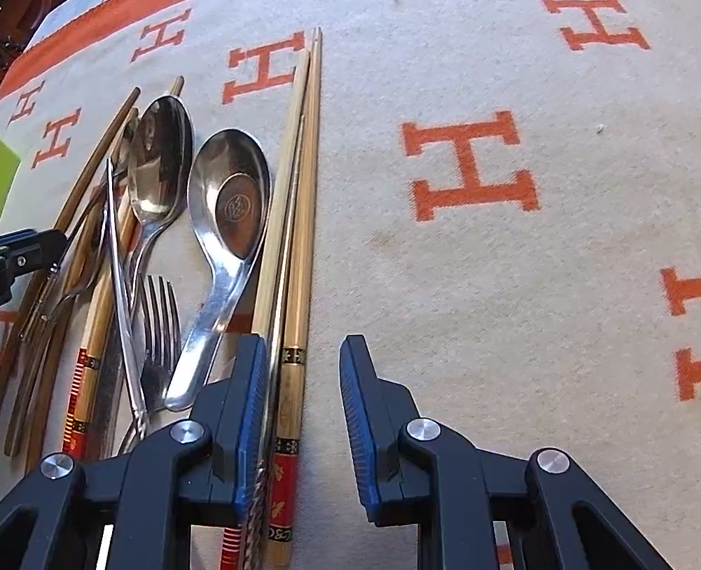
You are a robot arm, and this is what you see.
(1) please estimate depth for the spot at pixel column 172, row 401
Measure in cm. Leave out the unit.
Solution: 14.5
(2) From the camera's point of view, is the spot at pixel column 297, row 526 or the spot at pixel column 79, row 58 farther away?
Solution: spot at pixel column 79, row 58
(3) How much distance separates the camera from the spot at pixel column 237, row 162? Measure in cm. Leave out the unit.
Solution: 17.3
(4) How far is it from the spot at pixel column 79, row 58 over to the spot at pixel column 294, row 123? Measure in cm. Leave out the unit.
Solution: 26.4
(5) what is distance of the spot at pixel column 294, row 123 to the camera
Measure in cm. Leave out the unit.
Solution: 17.8
